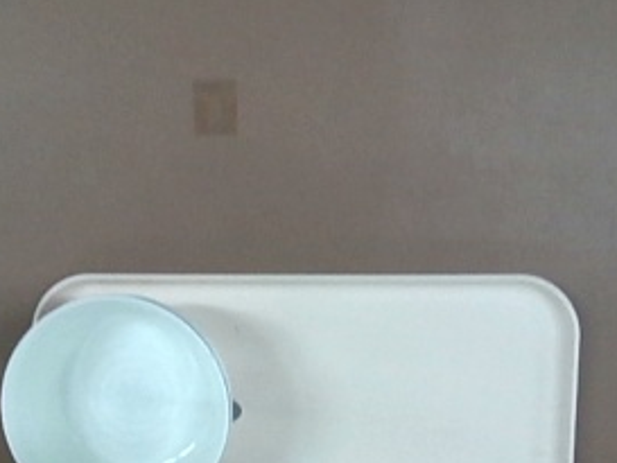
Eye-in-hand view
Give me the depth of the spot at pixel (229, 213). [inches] About 19.4 inches from the camera.
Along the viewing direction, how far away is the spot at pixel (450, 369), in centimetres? Close to 48.9 centimetres.
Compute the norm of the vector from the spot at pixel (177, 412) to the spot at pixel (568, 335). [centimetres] Close to 22.1 centimetres.
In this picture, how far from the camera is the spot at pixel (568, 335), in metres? Around 0.484 metres.
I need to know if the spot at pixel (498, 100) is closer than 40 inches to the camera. yes
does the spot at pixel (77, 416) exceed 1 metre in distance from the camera no
